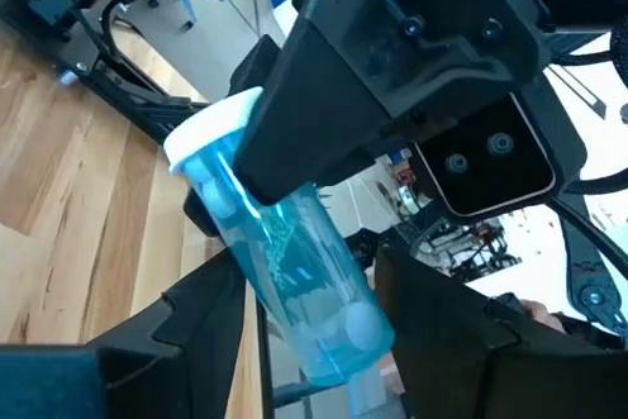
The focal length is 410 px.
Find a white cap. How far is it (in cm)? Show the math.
Pixel: (220, 119)
Endpoints: (166, 154), (261, 93)
Span in pixels = sqrt((261 - 166)**2 + (154 - 93)**2) = 113 px
Actual span ~ 2.8 cm
Distance from the camera = focal length * actual span / span in pixels = 410 * 2.8 / 113 = 10.2 cm
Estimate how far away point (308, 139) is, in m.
0.094
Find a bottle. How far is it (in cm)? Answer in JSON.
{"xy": [285, 242], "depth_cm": 9.7}
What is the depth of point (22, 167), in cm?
32.5
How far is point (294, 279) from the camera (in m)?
0.098
